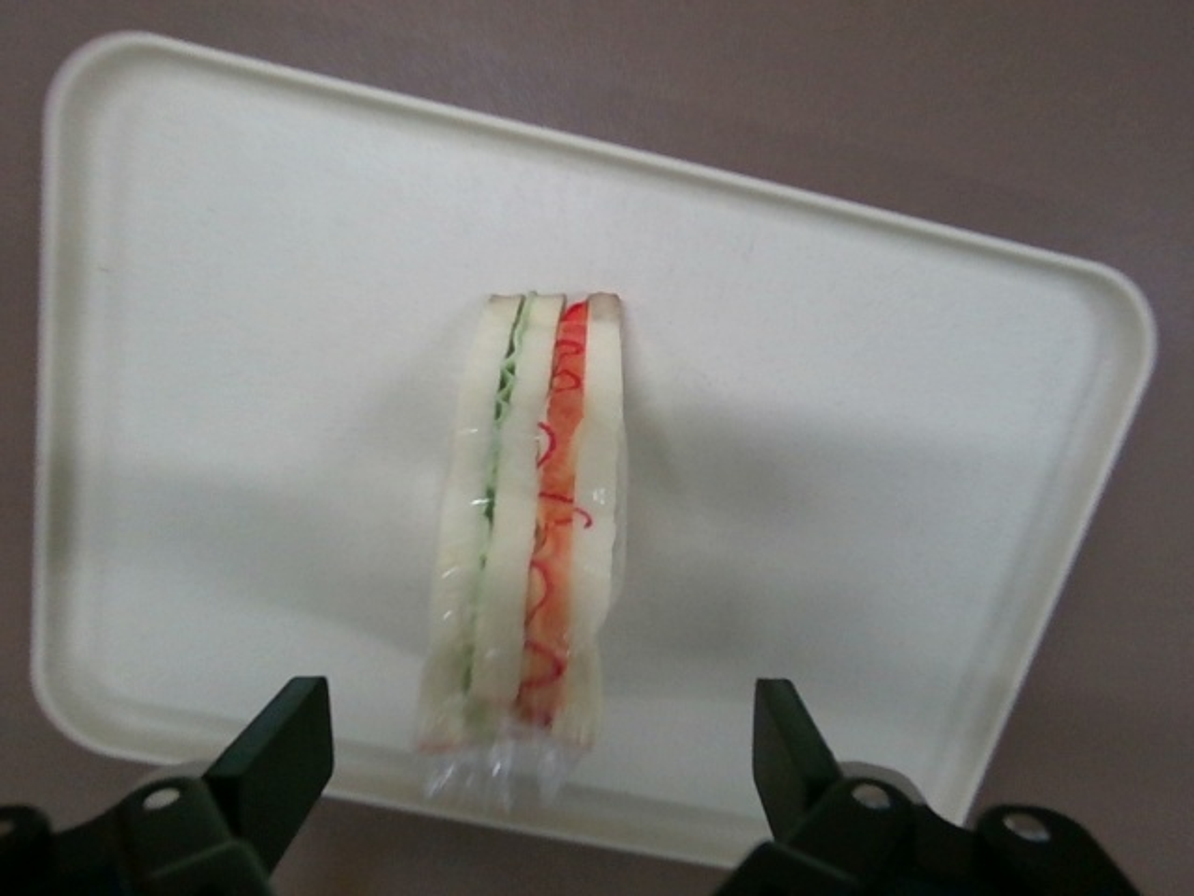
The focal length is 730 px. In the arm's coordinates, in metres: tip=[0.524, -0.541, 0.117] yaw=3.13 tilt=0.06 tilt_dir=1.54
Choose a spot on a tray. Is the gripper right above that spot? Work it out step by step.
Tray: at (881, 402)
Where the gripper would land: (559, 604)
Gap right in the image ≈ 0.117 m
Gap up in the image ≈ 0.045 m
Image right, in the arm's axes = (cos(yaw), sin(yaw)) = (cos(3.13), sin(3.13)) = (-1.000, 0.012)
Image up, in the arm's axes = (-sin(yaw), cos(yaw)) = (-0.012, -1.000)
Move = gap right × image right + gap up × image up = 0.117 × (-1.000, 0.012) + 0.045 × (-0.012, -1.000) = (-0.118, -0.044) m
Goal = tip + move = (0.524, -0.541) + (-0.118, -0.044) = (0.406, -0.585) m
Distance to move = √((-0.118)² + (-0.044)²) = 0.126 m
Lined up (within 0.02 m)? 0.126 ≥ 0.02, so no
